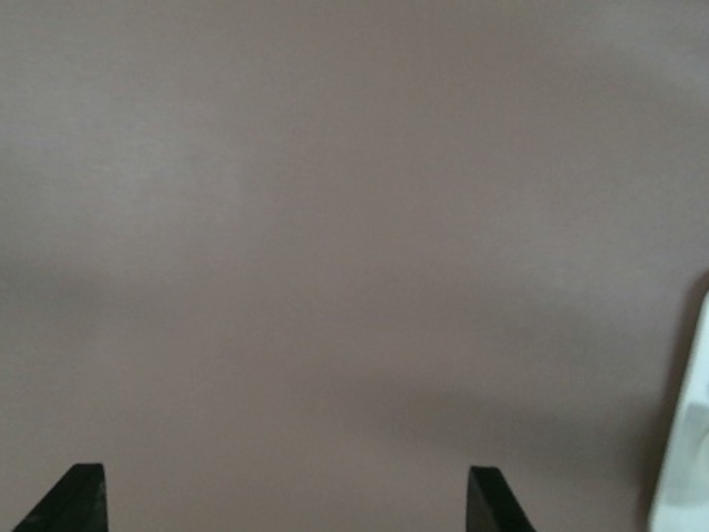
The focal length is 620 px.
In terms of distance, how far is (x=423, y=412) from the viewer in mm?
442

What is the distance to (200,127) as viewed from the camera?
42.4 cm

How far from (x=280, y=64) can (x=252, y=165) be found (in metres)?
0.073

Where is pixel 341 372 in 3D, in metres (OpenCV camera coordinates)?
(-0.010, 0.076, 0.437)

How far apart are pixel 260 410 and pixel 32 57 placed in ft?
0.970

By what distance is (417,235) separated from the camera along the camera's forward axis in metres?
0.434

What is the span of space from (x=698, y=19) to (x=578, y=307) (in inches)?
8.50

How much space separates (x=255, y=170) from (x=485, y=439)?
0.826 feet

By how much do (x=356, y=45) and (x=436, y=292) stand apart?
18.1 cm

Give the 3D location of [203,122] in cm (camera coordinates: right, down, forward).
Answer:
(-10.6, -10.0, 42.3)

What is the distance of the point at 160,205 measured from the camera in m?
0.426

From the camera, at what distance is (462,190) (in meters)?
0.434

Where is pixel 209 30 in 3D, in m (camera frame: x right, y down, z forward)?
(-0.101, -0.163, 0.420)

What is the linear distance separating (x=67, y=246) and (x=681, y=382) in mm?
449

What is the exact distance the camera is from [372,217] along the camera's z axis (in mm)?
432

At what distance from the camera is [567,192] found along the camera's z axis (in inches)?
17.20

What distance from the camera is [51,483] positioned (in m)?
0.433

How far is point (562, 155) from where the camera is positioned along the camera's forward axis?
435 mm
